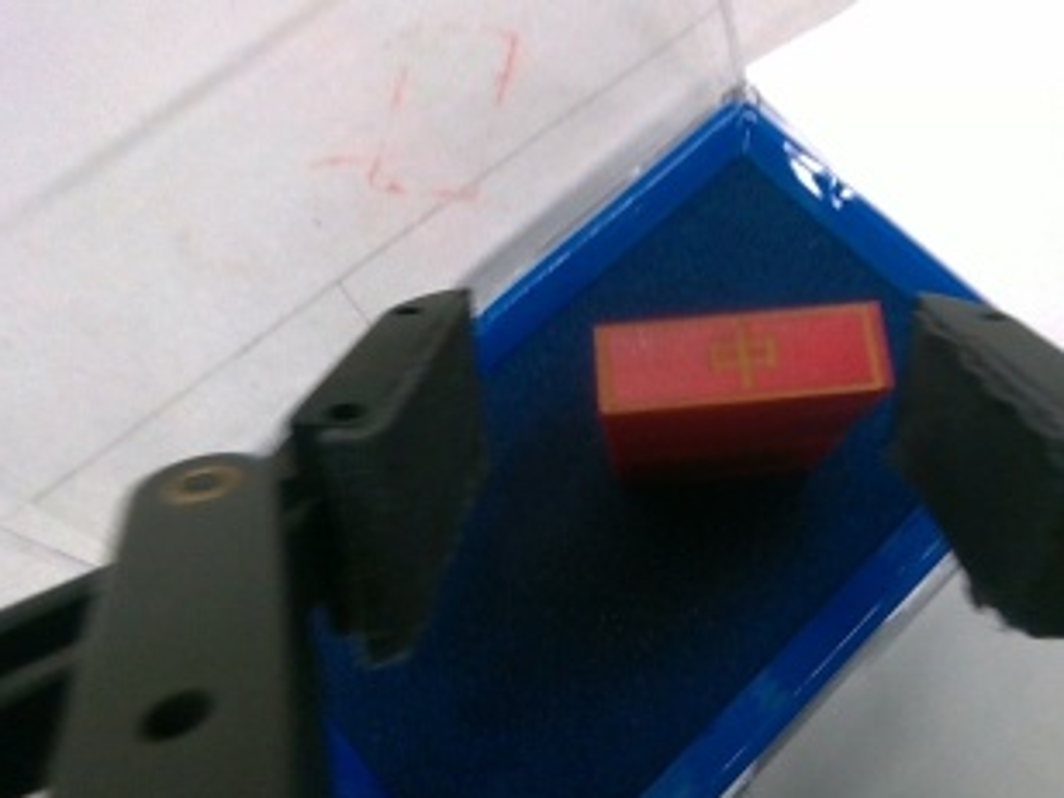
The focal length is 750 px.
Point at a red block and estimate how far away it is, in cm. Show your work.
Location: (737, 392)
Edges: (599, 406), (891, 381)
Span in the image = sqrt((891 - 599)^2 + (406 - 381)^2) = 293 px
Real span: about 3.2 cm
Depth = focal length * real span / span in the image = 750 * 3.2 / 293 = 8.2 cm
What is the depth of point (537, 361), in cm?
12.9
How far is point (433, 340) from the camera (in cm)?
8.5
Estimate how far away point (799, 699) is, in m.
0.111
